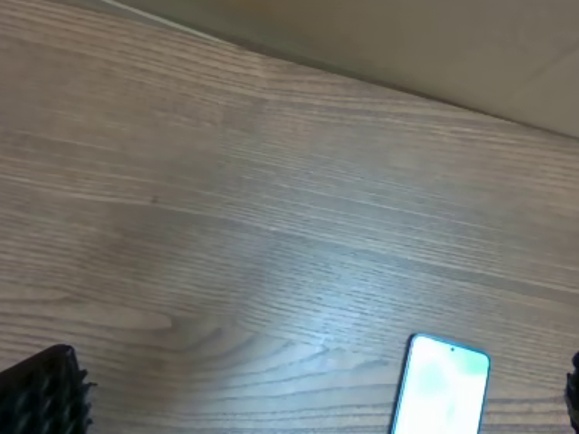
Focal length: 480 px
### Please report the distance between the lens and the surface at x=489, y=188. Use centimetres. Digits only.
46.0

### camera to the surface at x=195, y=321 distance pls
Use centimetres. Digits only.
40.1

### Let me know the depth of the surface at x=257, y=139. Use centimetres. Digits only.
43.9

